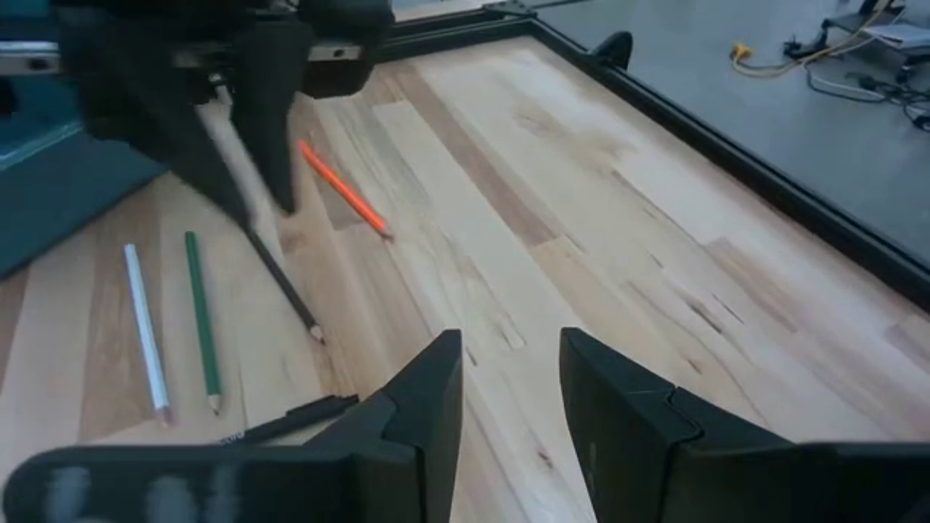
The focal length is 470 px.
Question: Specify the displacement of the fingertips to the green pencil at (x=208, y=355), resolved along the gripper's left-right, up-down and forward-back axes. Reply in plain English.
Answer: It needs 7.0 inches left, 4.2 inches down and 6.5 inches forward.

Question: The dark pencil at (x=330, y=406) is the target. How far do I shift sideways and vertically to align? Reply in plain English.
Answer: Go 3.6 inches left and 4.7 inches down.

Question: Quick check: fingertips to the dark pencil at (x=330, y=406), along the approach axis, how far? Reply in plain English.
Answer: Approximately 5.2 inches.

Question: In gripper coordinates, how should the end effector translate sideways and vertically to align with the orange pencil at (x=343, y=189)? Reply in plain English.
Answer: The alignment correction needed for the orange pencil at (x=343, y=189) in the gripper frame is 4.8 inches left and 1.2 inches down.

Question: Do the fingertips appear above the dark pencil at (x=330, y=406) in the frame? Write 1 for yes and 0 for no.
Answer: 1.

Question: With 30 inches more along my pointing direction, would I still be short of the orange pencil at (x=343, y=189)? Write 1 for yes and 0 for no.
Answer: 0

